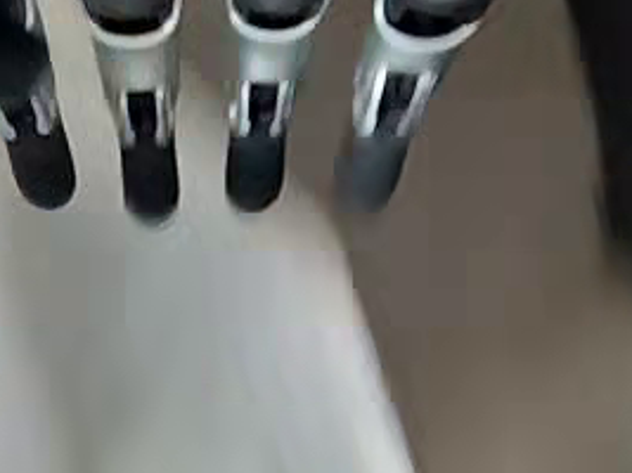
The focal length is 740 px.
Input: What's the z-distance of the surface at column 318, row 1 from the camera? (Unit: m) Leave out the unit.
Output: 0.131
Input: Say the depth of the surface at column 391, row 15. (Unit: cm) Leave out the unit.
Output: 12.0
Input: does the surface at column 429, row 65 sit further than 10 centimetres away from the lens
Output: Yep.
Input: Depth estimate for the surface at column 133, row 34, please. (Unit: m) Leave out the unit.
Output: 0.128
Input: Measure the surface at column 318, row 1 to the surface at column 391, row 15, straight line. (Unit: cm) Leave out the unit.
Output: 1.7
